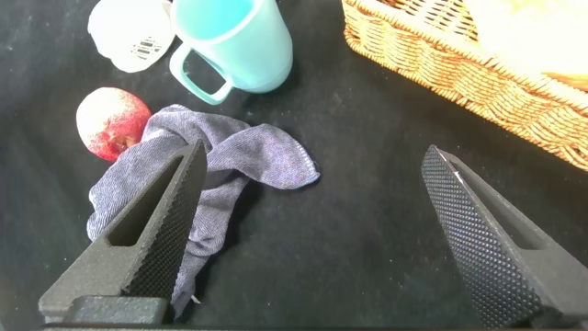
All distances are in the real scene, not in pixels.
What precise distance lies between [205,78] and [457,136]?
0.835ft

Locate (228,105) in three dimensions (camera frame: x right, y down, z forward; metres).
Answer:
(-0.066, -0.065, 0.308)

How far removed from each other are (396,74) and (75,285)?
26.6cm

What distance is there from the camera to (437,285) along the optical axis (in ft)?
0.711

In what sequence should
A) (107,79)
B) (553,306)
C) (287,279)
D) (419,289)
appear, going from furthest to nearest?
(107,79) > (287,279) > (419,289) > (553,306)

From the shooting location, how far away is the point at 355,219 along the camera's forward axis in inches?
9.65

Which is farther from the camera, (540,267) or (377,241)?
(377,241)

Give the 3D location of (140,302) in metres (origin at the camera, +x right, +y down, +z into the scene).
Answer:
(-0.032, 0.028, 0.063)

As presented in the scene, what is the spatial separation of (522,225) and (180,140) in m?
0.253

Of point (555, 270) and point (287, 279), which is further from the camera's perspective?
point (287, 279)

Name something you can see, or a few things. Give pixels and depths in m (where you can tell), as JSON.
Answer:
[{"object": "grey cloth", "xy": [211, 175]}, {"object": "peach", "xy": [113, 123], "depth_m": 0.279}]

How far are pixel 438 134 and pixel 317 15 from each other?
0.558 feet

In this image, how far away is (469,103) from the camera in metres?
0.232

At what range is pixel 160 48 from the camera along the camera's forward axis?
0.349 metres

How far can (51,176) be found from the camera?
1.171 feet

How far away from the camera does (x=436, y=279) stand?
21.8 cm

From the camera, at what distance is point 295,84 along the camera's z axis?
29.1 cm

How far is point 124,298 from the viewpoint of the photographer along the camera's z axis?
63mm
